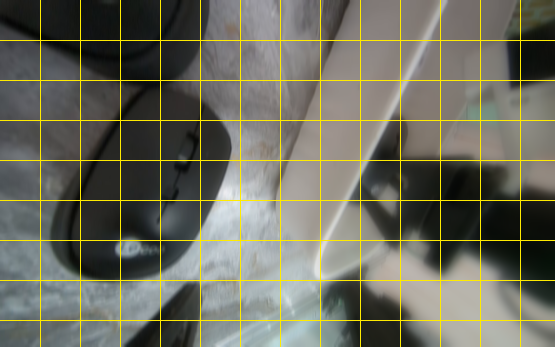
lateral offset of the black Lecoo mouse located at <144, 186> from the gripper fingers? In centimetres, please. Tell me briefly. For the black Lecoo mouse located at <144, 186>: 5.4 cm left.
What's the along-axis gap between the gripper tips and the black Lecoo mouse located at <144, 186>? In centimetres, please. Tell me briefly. 0.9 cm or so.
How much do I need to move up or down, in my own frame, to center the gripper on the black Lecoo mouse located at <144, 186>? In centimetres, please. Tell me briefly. 4.8 cm up in the wrist view.
